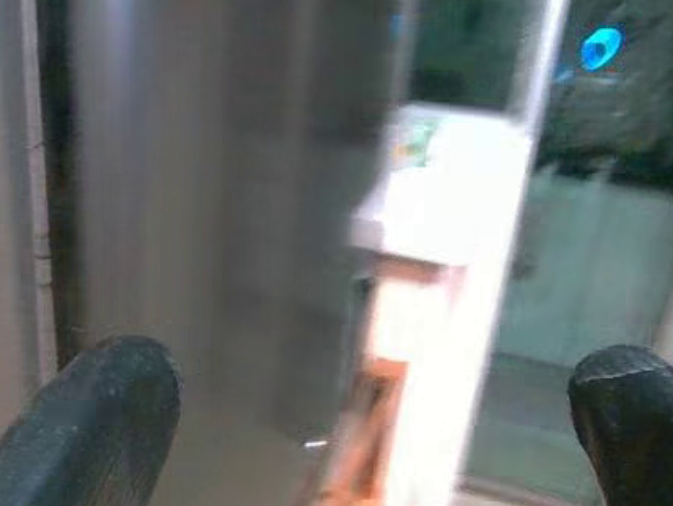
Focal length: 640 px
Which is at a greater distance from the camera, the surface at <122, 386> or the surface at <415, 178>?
surface at <415, 178>
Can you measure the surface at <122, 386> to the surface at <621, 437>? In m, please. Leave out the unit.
0.065
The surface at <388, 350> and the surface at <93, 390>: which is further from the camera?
surface at <388, 350>
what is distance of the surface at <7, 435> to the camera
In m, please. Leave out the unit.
0.066
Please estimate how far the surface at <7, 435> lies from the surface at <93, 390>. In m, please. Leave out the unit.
0.011
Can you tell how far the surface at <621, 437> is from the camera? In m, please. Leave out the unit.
0.085
